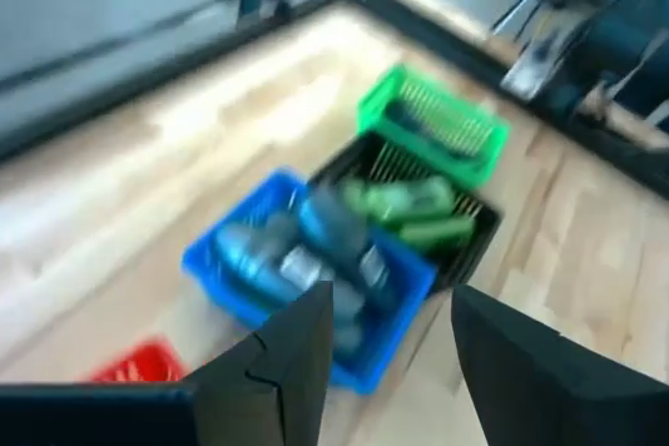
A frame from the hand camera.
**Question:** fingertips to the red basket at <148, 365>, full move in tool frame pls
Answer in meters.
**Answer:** left by 0.131 m; down by 0.098 m; forward by 0.095 m

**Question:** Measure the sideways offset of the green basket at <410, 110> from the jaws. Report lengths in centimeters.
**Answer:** right by 5.1 cm

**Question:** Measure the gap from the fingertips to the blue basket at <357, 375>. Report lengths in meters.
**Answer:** about 0.182 m

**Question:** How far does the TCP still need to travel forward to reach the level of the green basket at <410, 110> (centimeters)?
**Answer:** about 40.2 cm

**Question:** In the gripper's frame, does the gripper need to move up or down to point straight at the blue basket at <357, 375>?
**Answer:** down

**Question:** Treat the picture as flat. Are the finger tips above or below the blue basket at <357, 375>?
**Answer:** above

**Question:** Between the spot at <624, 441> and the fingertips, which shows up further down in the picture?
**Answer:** the spot at <624, 441>

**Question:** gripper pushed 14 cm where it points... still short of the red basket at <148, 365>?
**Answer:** no

